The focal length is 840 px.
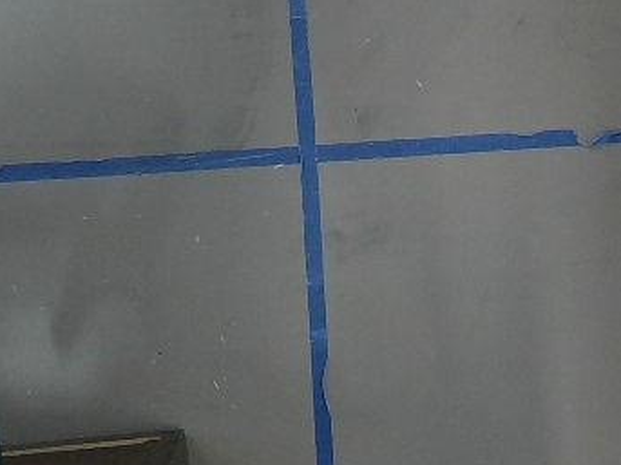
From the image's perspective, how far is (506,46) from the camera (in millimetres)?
472

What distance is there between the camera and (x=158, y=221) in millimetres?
479

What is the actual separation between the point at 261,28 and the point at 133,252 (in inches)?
5.76

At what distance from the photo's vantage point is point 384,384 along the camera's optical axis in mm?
489

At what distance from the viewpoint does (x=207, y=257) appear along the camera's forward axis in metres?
0.481

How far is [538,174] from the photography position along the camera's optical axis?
479 mm

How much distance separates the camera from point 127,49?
1.543ft

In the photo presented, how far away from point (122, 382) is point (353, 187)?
0.175 meters

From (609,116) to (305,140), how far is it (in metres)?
0.173

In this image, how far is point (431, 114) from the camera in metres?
0.475

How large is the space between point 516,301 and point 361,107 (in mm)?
143

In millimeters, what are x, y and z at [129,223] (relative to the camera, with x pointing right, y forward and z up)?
(-103, 479, 5)

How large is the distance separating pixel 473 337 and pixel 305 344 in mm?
98

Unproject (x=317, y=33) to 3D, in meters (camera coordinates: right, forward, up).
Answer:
(0.004, 0.471, 0.112)

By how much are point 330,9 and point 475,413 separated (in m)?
0.246

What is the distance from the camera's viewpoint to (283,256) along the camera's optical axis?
48.1 centimetres

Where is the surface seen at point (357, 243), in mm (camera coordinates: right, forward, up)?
(27, 481, -6)

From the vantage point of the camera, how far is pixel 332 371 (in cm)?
48.8
